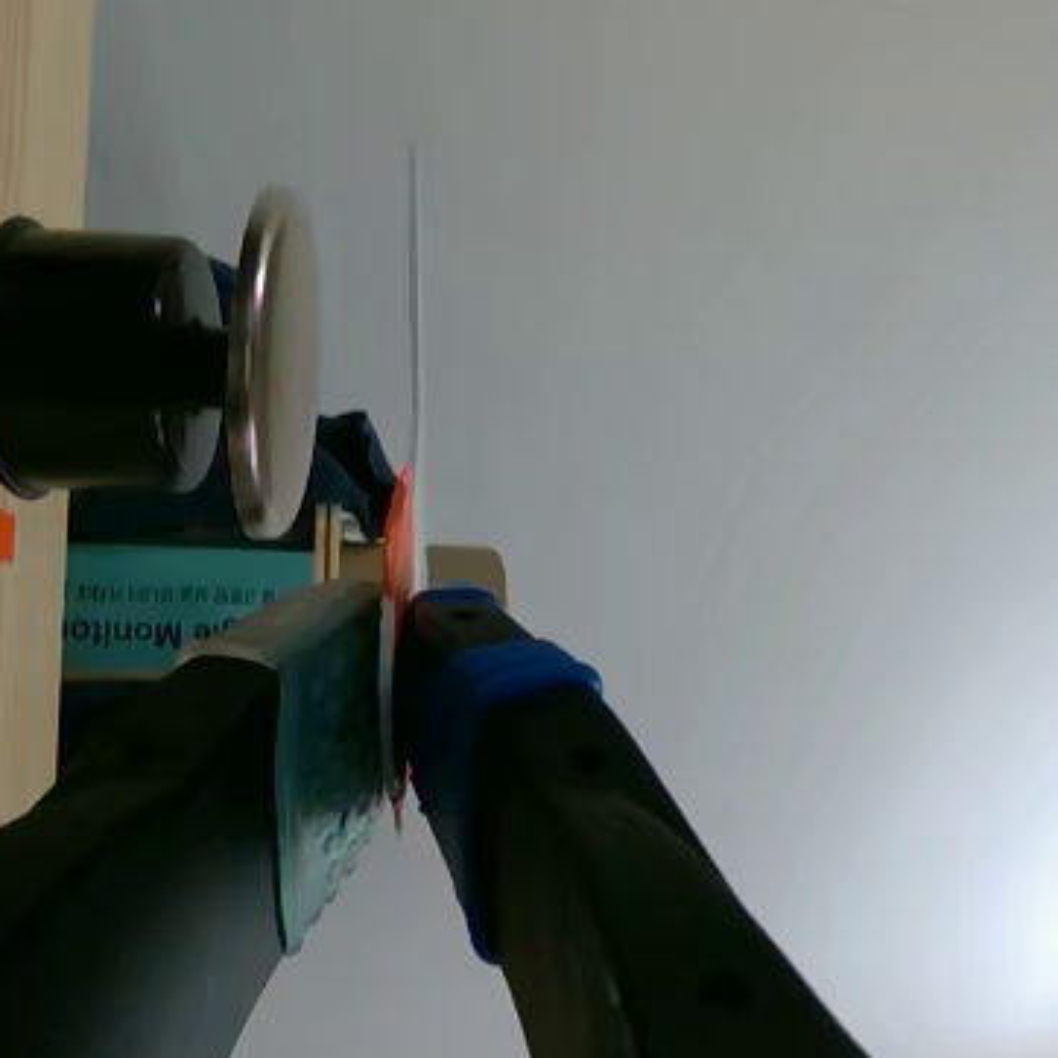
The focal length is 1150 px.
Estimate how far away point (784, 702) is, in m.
1.33
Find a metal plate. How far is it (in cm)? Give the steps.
Pixel: (273, 352)
Edge pixels: (271, 188), (271, 536)
Size in the image = 536 - 188 = 348 px
Actual size ≈ 4.7 cm
Distance = focal length × actual size / size in the image = 1150 × 4.7 / 348 = 15.5 cm
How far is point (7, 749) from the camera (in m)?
0.45
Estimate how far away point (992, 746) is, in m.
1.37
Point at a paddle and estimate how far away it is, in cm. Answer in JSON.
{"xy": [416, 308], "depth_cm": 99.9}
